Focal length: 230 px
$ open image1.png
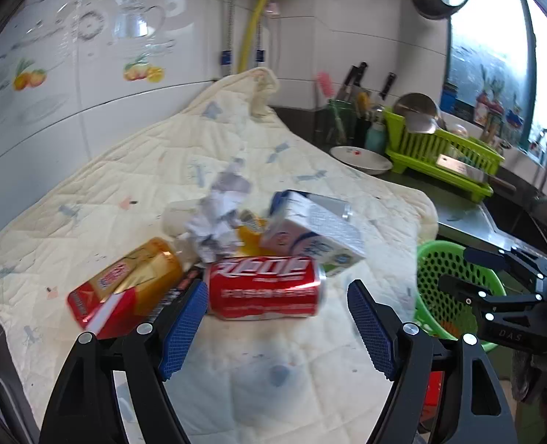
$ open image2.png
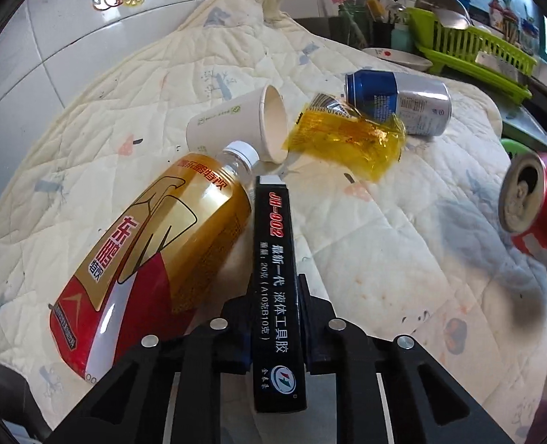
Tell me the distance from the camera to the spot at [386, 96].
16.9 cm
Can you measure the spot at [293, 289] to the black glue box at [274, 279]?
0.9 cm
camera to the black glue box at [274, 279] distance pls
9.2 cm
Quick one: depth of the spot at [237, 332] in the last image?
7.7 cm
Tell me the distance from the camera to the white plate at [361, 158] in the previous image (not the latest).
64.4 cm
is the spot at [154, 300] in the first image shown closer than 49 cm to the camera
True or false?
true
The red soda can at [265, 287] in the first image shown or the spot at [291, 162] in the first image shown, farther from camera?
the spot at [291, 162] in the first image shown
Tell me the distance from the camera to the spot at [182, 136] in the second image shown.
24.1 cm
